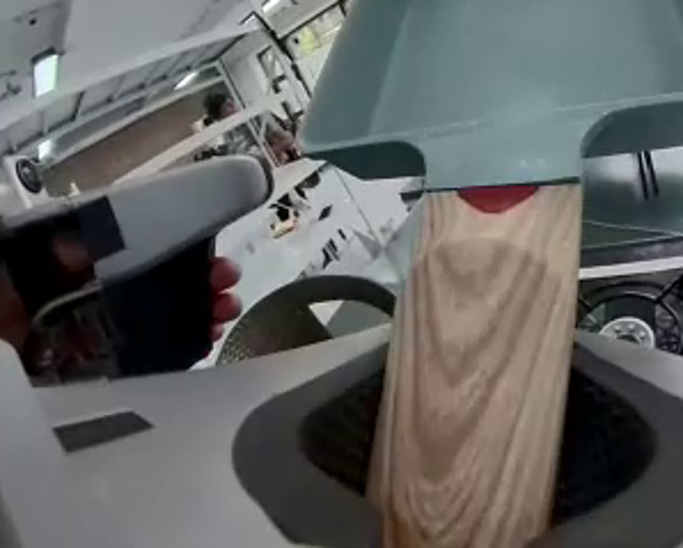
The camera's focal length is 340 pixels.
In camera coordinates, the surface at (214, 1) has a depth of 3.65 meters.
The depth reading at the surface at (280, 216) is 2.74 meters.
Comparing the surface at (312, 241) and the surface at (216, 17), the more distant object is the surface at (216, 17).
